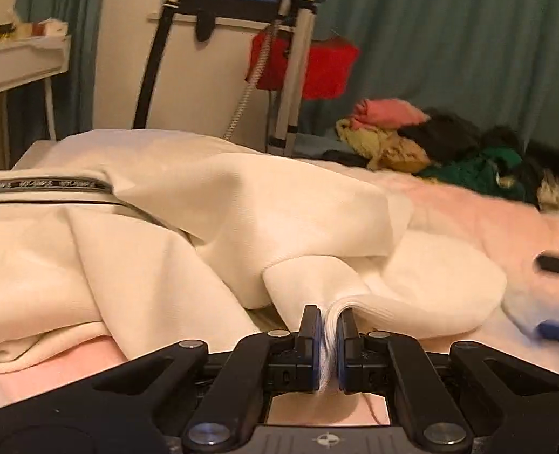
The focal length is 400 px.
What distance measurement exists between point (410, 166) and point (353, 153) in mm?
216

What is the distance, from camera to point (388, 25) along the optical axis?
1.444 m

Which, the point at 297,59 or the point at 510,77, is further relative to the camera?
the point at 510,77

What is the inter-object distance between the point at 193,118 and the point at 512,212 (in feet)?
4.802

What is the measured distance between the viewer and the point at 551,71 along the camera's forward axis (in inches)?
56.67

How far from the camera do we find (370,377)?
3.83 inches

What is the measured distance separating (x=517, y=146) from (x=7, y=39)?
208.1 centimetres

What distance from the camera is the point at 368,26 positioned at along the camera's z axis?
1.476 meters

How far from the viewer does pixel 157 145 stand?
24.14 inches

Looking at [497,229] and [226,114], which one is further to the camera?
[226,114]

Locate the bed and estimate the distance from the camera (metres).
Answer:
[460, 217], 0.607 metres

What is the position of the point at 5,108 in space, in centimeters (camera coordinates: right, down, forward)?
(-139.6, -57.2, 161.8)

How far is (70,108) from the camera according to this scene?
66.32 inches

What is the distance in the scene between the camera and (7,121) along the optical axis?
1.649m

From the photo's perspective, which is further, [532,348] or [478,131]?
[478,131]

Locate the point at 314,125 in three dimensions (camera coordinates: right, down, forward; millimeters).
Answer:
(138, -416, 1626)

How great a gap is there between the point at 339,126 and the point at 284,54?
18.37 inches

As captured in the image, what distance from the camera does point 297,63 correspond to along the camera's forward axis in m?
1.060
